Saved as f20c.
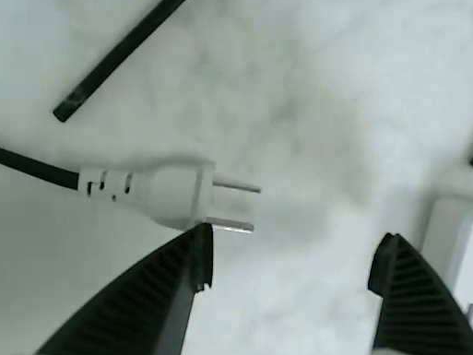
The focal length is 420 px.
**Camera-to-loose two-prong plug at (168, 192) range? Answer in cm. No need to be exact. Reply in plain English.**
Looking through the camera, the loose two-prong plug at (168, 192) is about 13 centimeters away.

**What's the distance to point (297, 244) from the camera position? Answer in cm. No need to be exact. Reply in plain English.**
The z-distance from the camera to point (297, 244) is 14 centimeters.

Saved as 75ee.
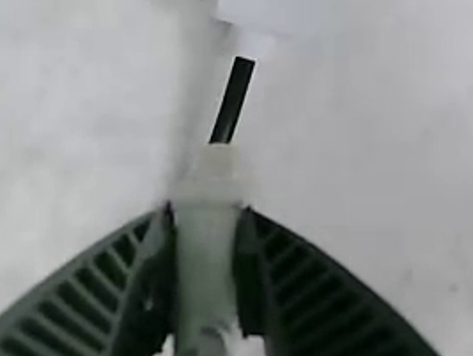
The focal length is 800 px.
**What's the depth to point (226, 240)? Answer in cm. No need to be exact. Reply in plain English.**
Measured from the camera, point (226, 240) is 13 centimeters away.

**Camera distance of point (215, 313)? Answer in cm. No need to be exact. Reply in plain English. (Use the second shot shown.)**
Point (215, 313) lies at roughly 13 centimeters from the camera.

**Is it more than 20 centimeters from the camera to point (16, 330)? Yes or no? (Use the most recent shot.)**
No

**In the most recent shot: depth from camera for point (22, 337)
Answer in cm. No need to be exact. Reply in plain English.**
The scene depth at point (22, 337) is 10 centimeters.

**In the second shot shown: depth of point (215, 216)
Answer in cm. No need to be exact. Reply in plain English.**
Along the camera's viewing axis, point (215, 216) is 13 centimeters out.

